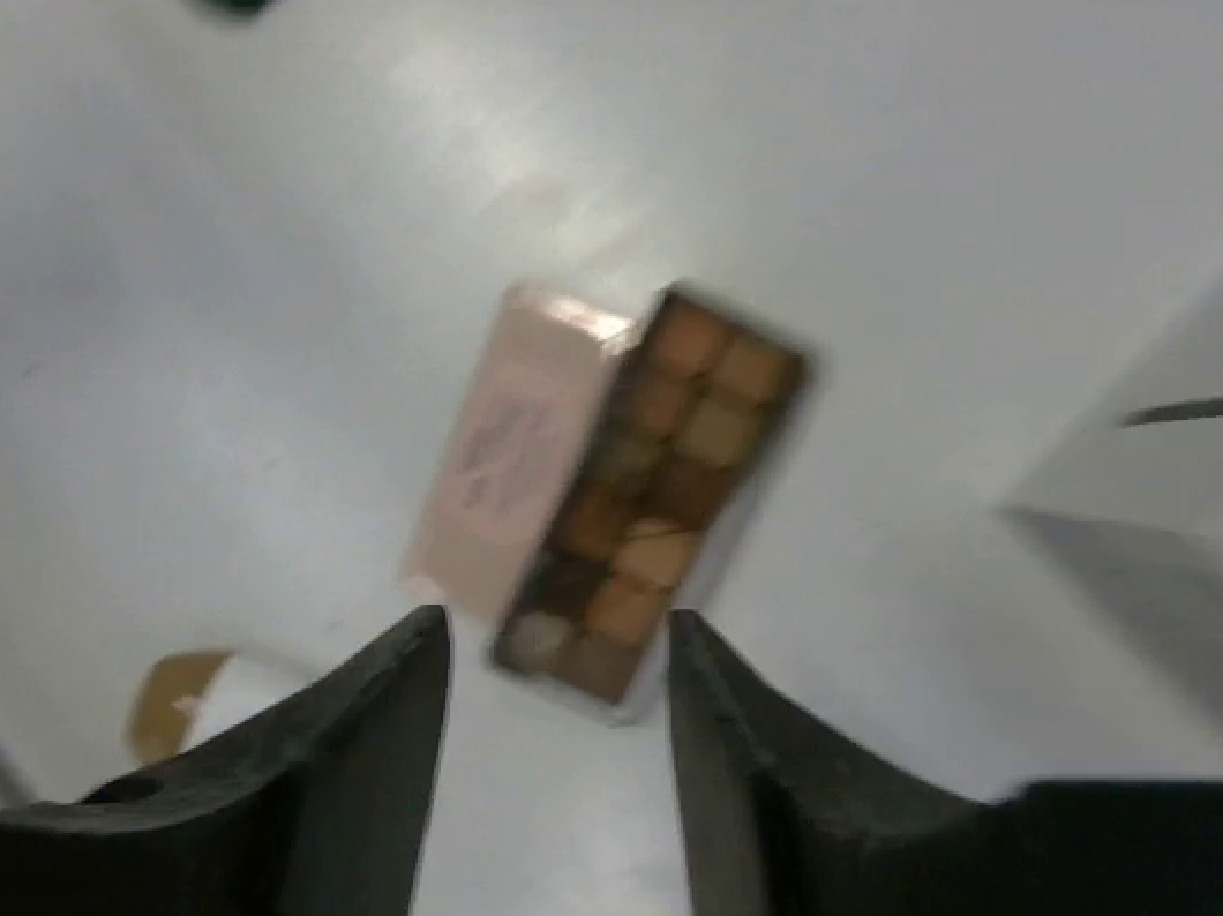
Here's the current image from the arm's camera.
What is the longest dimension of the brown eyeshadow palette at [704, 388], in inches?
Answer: 4.7 in end to end.
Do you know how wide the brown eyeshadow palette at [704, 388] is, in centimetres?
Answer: Something like 4.1 cm.
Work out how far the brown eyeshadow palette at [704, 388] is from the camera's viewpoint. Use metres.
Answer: Depth: 0.264 m.
